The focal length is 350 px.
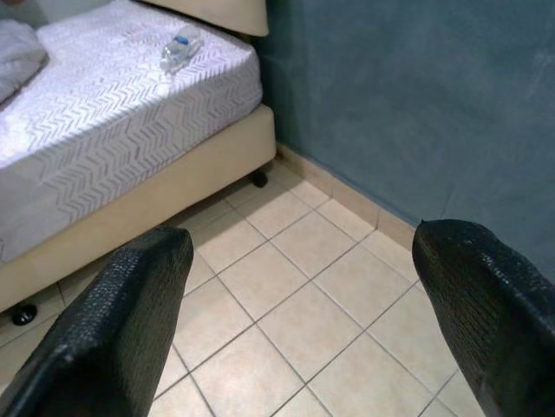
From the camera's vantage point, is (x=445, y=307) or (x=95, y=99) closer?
(x=445, y=307)

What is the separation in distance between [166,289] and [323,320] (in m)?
0.835

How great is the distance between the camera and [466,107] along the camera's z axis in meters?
0.652

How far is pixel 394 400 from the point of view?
28.38 inches

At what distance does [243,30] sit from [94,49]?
51.3cm

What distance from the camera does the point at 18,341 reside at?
89.8cm

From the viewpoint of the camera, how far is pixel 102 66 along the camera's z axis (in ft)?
3.237

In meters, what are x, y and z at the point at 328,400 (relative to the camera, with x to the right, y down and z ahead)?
(0.103, 0.404, 0.734)

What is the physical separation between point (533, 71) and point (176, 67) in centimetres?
77.4

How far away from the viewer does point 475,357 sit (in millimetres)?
73

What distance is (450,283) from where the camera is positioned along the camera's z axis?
81 millimetres

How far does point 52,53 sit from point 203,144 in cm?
62.3

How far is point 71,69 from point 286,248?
80.4 cm

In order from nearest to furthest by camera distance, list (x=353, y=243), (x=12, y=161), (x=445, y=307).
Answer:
(x=445, y=307) < (x=12, y=161) < (x=353, y=243)

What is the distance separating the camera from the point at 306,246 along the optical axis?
101.7 cm

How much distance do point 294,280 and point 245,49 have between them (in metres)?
0.641

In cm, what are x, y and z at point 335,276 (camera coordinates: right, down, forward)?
(14.8, 18.2, 93.6)

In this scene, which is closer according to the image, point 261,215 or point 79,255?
point 79,255

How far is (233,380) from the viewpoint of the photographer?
31.05 inches

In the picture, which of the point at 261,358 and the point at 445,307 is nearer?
the point at 445,307

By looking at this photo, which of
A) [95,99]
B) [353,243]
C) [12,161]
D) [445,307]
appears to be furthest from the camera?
[353,243]

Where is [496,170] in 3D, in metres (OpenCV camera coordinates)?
(0.416, -0.071, 0.669)

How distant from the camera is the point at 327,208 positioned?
111.0cm
